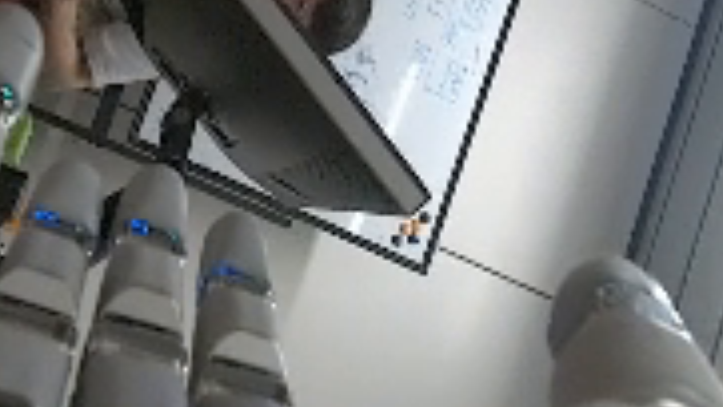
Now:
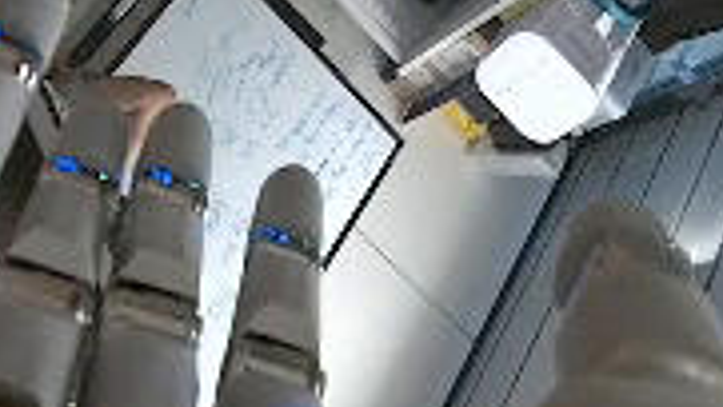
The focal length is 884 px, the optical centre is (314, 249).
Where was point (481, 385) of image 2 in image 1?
[710, 75]
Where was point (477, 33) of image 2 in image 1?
out of view
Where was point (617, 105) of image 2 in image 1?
out of view
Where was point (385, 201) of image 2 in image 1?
out of view
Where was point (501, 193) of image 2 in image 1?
out of view
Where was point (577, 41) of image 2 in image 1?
out of view
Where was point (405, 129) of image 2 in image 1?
out of view
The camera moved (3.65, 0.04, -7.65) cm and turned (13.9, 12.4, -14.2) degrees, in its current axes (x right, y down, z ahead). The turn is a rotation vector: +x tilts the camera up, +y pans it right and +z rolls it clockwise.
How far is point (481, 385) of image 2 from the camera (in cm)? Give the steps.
In image 1: (710, 75)
Lens distortion: small, but non-square pixels can throw off triangulation
Depth ≈ 277.6 cm
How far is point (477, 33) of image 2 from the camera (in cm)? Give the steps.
In image 1: out of view, so can't triangulate
Depth ≈ 247.9 cm
